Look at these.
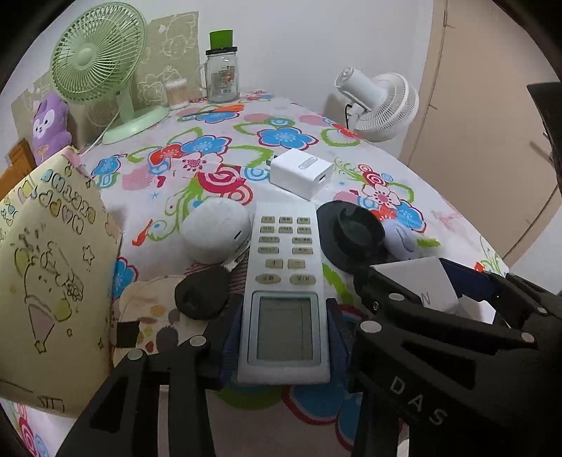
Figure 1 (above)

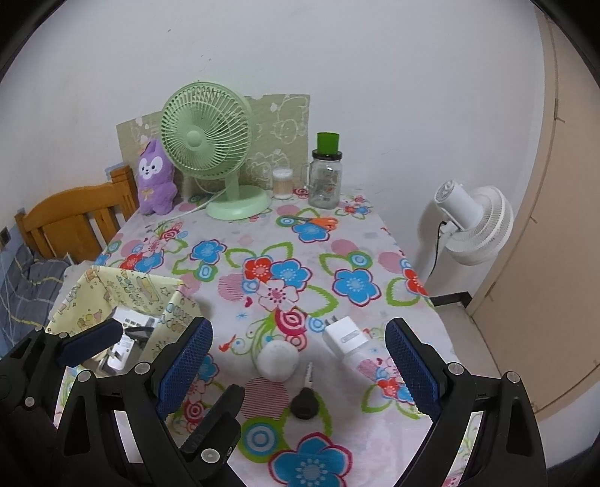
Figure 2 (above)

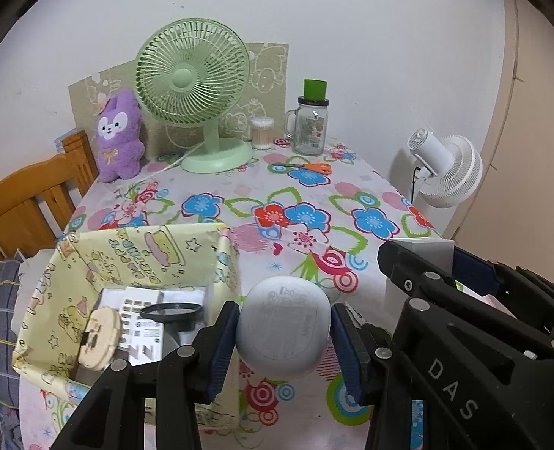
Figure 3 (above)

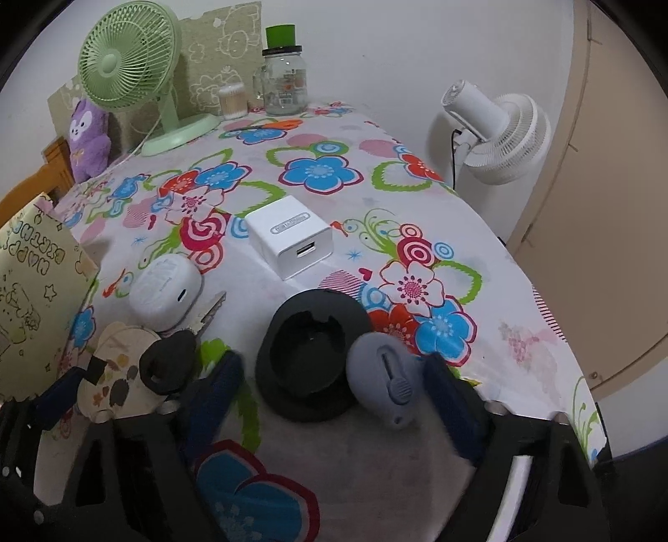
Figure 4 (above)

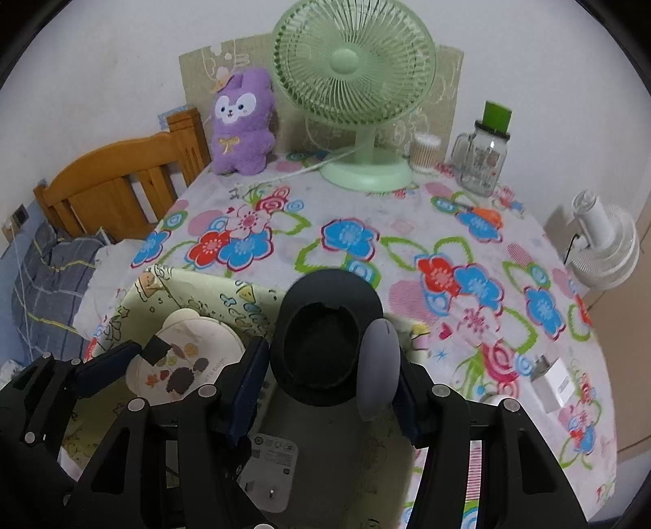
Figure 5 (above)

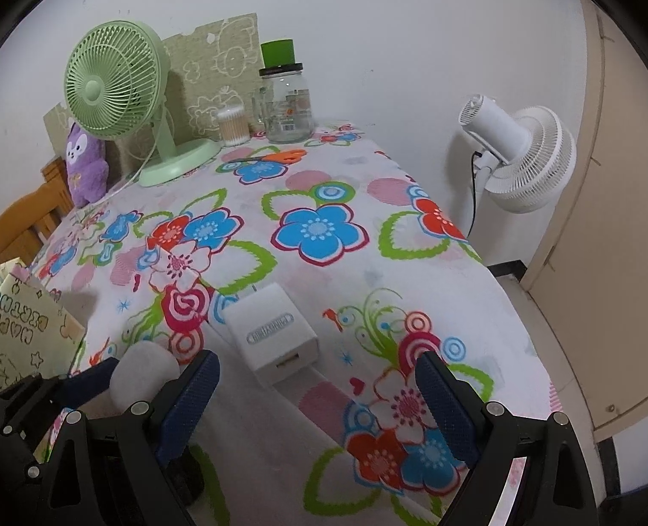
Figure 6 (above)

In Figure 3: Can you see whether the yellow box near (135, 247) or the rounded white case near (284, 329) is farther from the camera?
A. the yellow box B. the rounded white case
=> A
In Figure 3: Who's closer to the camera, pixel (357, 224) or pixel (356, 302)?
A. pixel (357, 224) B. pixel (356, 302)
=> B
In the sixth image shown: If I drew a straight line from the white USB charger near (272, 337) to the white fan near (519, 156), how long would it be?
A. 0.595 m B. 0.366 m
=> A
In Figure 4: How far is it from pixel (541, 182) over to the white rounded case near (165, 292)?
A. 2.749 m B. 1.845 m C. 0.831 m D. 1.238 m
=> D
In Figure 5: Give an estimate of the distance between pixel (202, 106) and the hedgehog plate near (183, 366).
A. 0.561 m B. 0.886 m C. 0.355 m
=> A
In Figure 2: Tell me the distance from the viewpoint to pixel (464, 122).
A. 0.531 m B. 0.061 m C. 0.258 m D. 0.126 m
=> A
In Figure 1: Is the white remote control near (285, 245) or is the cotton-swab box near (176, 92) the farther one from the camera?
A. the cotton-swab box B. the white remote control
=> A
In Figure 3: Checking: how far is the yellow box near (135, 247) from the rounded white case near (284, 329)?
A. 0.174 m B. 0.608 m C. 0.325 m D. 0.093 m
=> A
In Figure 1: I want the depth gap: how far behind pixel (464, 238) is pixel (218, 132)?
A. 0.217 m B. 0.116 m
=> B
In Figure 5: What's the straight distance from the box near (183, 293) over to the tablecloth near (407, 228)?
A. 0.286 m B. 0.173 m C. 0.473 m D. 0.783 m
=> A
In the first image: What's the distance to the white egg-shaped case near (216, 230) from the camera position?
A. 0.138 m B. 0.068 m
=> A
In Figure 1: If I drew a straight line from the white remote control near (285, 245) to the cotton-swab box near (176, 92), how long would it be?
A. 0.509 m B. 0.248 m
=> A
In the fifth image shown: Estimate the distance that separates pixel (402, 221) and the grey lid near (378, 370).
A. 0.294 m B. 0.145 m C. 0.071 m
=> A
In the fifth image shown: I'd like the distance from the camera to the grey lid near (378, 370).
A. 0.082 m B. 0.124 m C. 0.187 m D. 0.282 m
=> A
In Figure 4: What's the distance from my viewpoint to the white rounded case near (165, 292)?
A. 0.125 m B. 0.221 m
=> A
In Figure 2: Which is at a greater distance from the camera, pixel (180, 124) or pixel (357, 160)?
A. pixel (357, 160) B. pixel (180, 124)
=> A
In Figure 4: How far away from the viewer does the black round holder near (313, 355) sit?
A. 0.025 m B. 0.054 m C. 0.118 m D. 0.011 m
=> C
